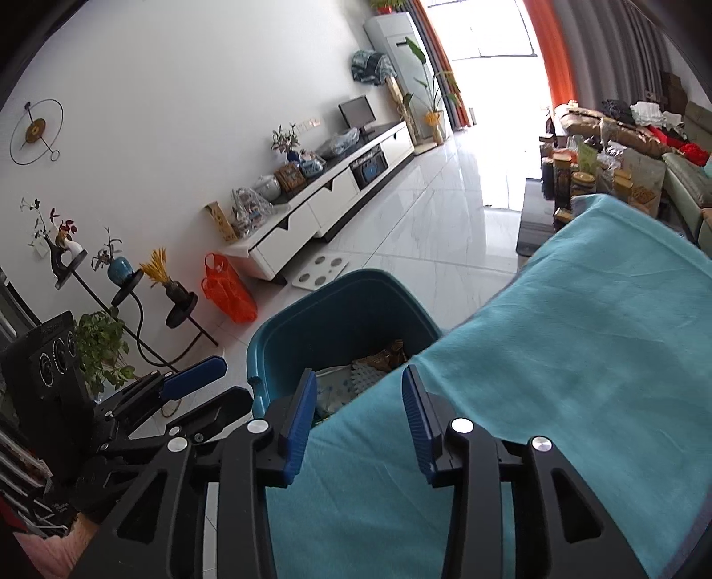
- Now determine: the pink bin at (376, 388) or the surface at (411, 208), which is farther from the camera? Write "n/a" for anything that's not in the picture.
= n/a
- Locate any cloth with one point. Write "n/a" for anything that's not in the picture.
= (556, 356)
- What distance separates the surface at (271, 420) from the surface at (347, 340)? Measure in m. Round it. Number only.
= 0.3
- What's the range from the camera to the bin at (338, 312)? Measure in m. Round it. Number only. Write "n/a" for anything that's not in the picture.
= 0.3
- what is distance of the surface at (179, 242) to the camera
Measure in m. Round it. Number only.
= 1.4
